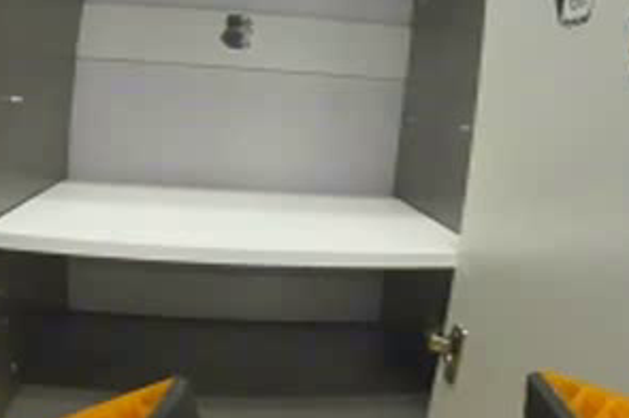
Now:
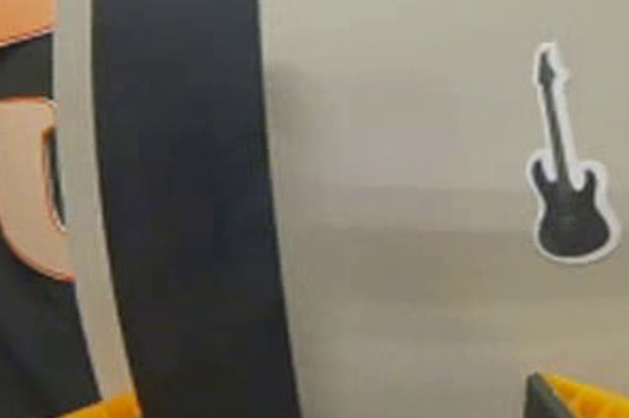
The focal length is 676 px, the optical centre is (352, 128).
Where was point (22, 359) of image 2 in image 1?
out of view
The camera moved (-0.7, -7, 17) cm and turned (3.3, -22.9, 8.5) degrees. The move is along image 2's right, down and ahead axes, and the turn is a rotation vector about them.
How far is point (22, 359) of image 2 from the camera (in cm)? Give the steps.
Match in image 1: out of view, so can't triangulate
Depth ≈ 70.6 cm
